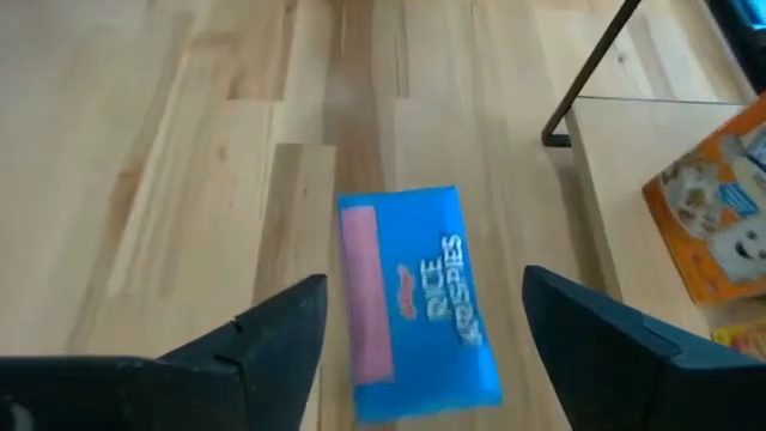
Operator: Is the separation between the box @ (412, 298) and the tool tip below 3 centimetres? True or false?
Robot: True.
